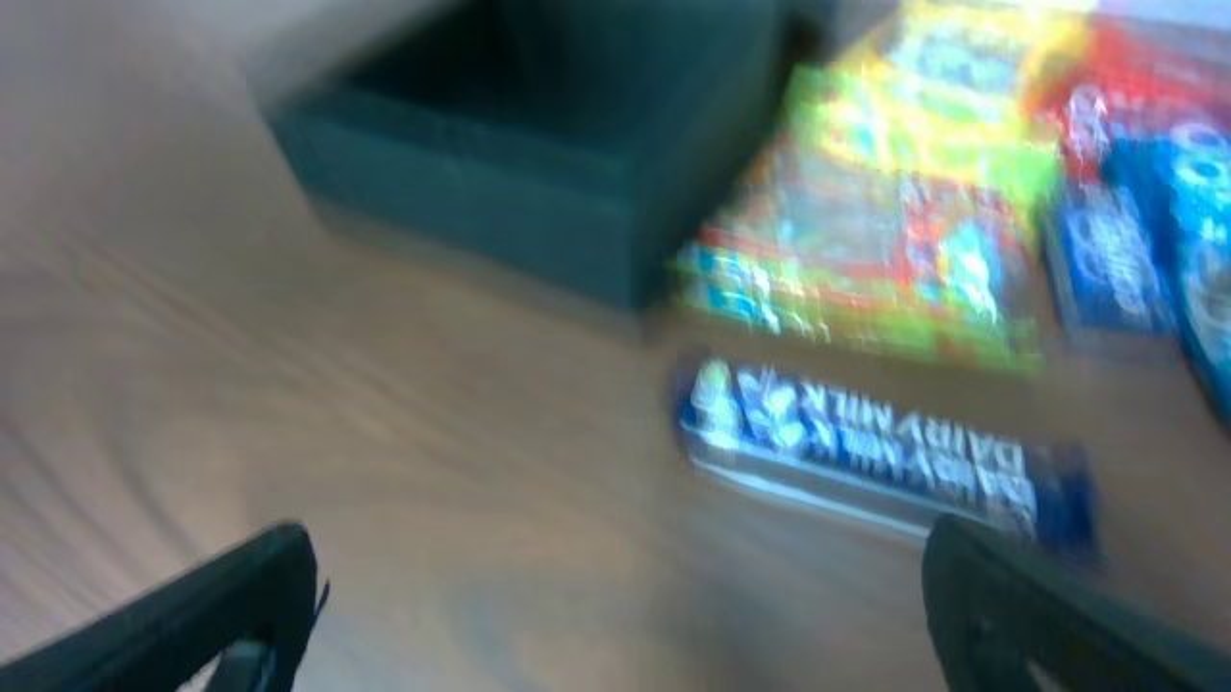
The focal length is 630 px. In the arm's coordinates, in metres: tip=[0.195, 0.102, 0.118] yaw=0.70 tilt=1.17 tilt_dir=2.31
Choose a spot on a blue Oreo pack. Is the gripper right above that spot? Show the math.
Blue Oreo pack: at (1112, 296)
Where the gripper would land: below the image
Offset right in the image: about 0.205 m
Offset up in the image: about 0.156 m
Image right, in the arm's axes = (cos(yaw), sin(yaw)) = (cos(0.70), sin(0.70)) = (0.765, 0.644)
Image up, in the arm's axes = (-sin(yaw), cos(yaw)) = (-0.644, 0.765)
Move = offset right * image right + offset up * image up = 0.205 * (0.765, 0.644) + 0.156 * (-0.644, 0.765) = (0.056, 0.251) m
Target = tip + move = (0.195, 0.102) + (0.056, 0.251) = (0.251, 0.353) m
Distance to move = sqrt(0.056^2 + 0.251^2) = 0.257 m
Lined up (within 0.02 m)? 0.257 >= 0.02, so no
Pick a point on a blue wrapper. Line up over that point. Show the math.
Blue wrapper: at (818, 444)
Where the gripper would land: below the image
Offset right in the image: about 0.066 m
Offset up in the image: about 0.086 m
Image right, in the arm's axes = (cos(yaw), sin(yaw)) = (cos(0.70), sin(0.70)) = (0.765, 0.644)
Image up, in the arm's axes = (-sin(yaw), cos(yaw)) = (-0.644, 0.765)
Move = offset right * image right + offset up * image up = 0.066 * (0.765, 0.644) + 0.086 * (-0.644, 0.765) = (-0.005, 0.108) m
Target = tip + move = (0.195, 0.102) + (-0.005, 0.108) = (0.190, 0.210) m
Distance to move = sqrt((-0.005)^2 + 0.108^2) = 0.108 m
Lined up already (within 0.02 m)? 0.108 >= 0.02, so no
